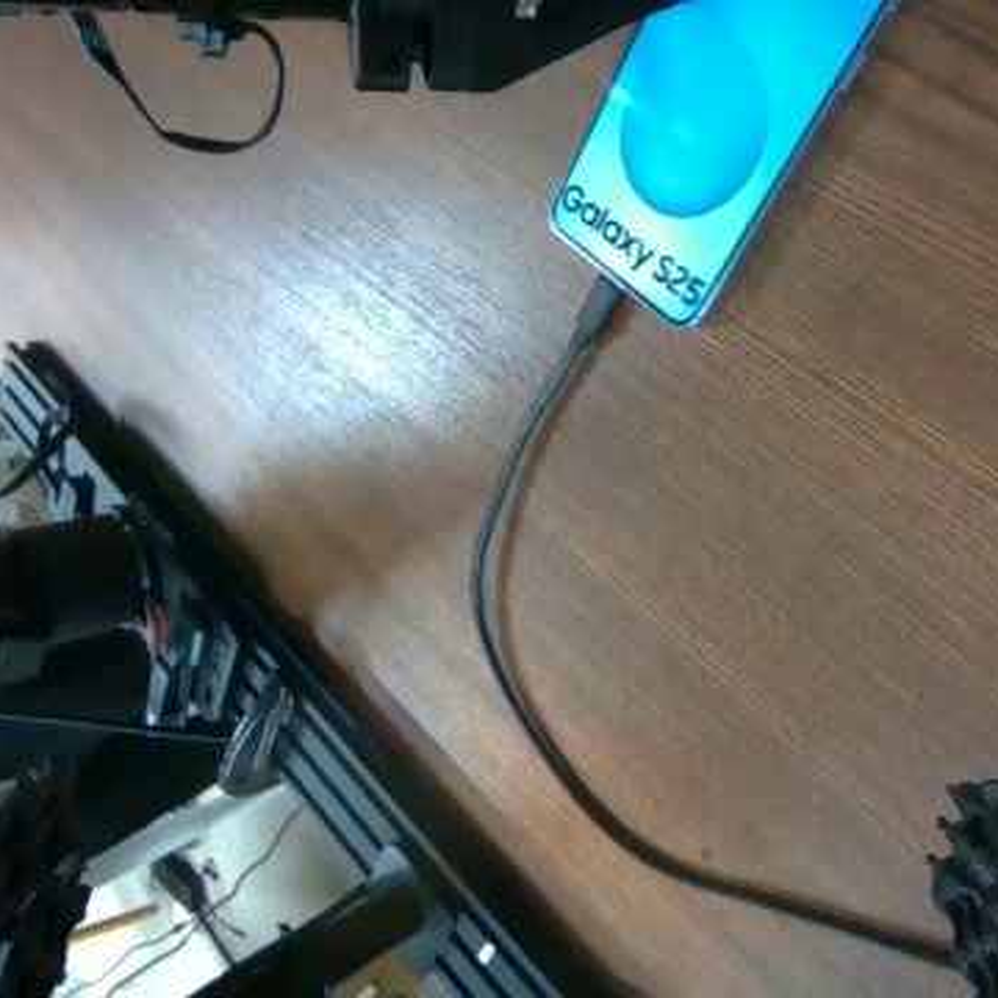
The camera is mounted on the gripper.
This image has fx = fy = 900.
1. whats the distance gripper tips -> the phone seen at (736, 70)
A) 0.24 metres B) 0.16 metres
A
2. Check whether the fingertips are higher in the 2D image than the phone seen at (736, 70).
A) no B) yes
A
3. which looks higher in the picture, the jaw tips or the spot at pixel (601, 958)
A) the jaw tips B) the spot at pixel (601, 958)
A
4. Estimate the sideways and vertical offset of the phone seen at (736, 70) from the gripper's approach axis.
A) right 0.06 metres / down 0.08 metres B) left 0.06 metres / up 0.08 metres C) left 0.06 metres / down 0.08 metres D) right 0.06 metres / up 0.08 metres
D
